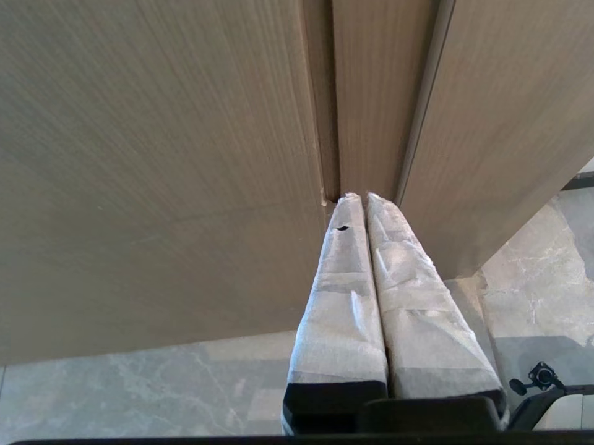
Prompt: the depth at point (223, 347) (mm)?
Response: 711 mm

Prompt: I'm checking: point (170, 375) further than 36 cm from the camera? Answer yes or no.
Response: yes

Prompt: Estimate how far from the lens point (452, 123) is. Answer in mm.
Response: 296 mm

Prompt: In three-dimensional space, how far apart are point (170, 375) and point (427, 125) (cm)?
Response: 61.1 cm

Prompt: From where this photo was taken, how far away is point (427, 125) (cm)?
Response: 29.6 cm

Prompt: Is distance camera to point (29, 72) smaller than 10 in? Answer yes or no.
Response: yes

